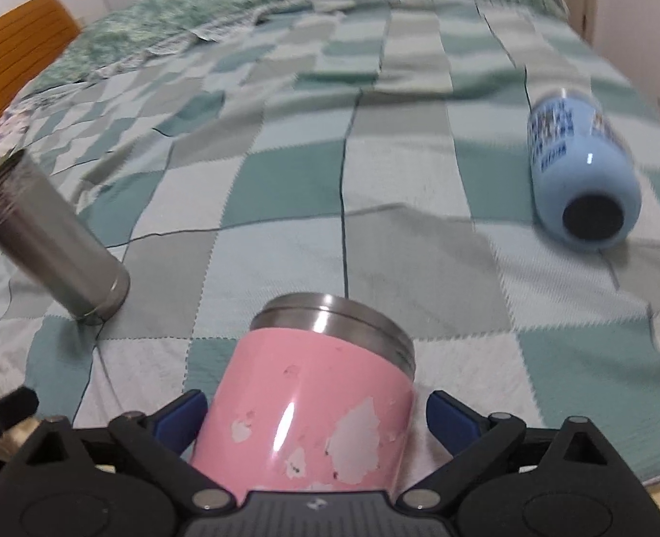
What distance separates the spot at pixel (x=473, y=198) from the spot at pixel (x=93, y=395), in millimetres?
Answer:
317
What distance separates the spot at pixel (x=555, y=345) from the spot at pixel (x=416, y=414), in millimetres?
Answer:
93
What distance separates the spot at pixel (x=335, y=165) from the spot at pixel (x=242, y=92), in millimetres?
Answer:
226
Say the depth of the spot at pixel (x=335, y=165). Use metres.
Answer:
0.305
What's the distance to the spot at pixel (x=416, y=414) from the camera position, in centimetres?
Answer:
16.3
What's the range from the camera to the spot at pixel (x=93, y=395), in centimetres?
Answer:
20.0
